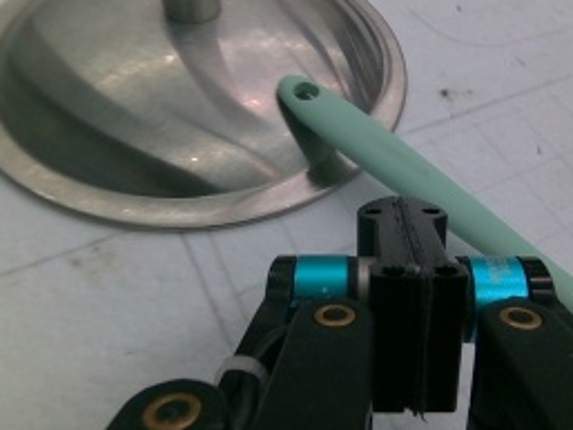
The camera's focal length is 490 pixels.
Out of pixel (41, 235) and pixel (317, 366), closest to the camera is pixel (317, 366).
Seen from the camera, of pixel (415, 119) and pixel (14, 241) the further one is pixel (415, 119).
The distance between the lens and pixel (10, 408) is 5 in.
The range from the camera to pixel (455, 386) is 3 in.
In camera coordinates, pixel (148, 65) has a depth of 6 in.
The segment joining pixel (14, 241) and pixel (10, 408) has a length of 2 in.
